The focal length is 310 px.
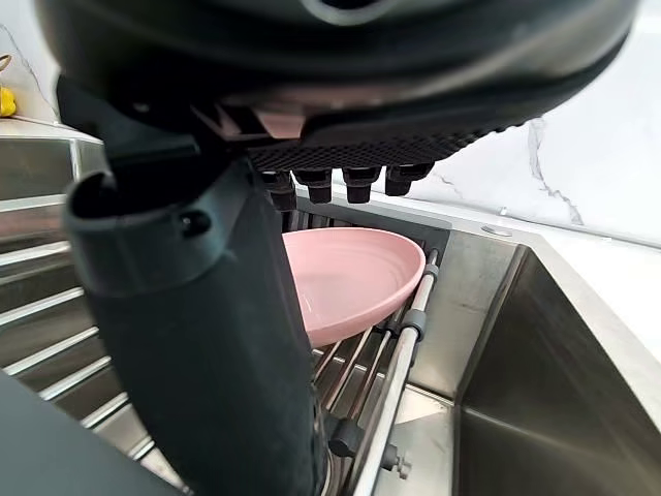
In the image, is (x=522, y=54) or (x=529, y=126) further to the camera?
(x=529, y=126)

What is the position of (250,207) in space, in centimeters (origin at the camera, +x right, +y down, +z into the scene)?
(-1.7, -0.9, 6.0)

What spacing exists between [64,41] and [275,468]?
8.7 cm

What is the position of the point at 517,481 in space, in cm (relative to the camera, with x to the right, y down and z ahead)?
(11.1, 14.0, 19.2)

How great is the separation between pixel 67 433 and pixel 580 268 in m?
0.407

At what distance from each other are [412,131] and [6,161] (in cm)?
70.5

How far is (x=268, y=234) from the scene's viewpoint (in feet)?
0.214

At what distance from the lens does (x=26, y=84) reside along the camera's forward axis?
0.698m

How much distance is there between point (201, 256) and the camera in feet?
0.164

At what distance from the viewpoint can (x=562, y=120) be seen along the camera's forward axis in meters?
0.388

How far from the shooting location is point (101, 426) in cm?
22.4

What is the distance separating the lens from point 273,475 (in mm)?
72

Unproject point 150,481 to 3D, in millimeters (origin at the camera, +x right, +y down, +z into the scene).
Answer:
(-37, 44, 61)

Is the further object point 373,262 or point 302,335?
point 373,262

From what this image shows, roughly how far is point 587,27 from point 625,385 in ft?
0.516

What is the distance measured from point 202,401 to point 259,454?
0.063ft

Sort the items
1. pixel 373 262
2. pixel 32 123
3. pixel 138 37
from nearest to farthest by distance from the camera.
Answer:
pixel 138 37, pixel 373 262, pixel 32 123

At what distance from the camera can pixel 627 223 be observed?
0.394m

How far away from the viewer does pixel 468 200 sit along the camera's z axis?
44.9 cm

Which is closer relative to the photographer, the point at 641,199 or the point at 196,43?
the point at 196,43

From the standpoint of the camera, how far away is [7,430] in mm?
61

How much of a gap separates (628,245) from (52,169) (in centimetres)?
89.5

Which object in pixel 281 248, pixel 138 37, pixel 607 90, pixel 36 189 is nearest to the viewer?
pixel 138 37
